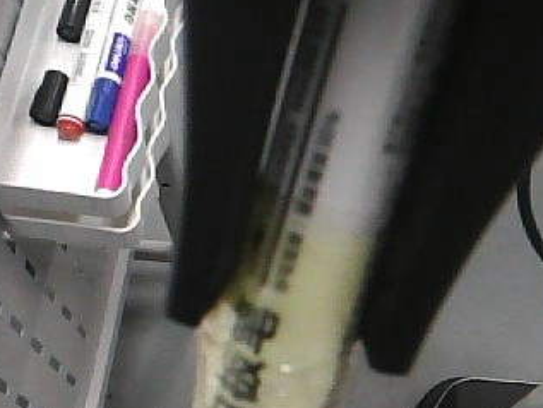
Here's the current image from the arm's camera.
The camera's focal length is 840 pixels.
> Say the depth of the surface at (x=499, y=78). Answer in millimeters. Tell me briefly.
The depth of the surface at (x=499, y=78) is 81mm.
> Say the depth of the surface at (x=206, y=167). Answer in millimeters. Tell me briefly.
The depth of the surface at (x=206, y=167) is 86mm.
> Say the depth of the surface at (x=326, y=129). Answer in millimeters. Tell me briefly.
The depth of the surface at (x=326, y=129) is 83mm.
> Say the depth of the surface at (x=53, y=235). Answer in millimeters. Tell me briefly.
The depth of the surface at (x=53, y=235) is 502mm.
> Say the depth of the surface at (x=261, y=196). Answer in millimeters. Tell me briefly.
The depth of the surface at (x=261, y=196) is 88mm.
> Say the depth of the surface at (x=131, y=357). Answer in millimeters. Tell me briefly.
The depth of the surface at (x=131, y=357) is 1107mm.
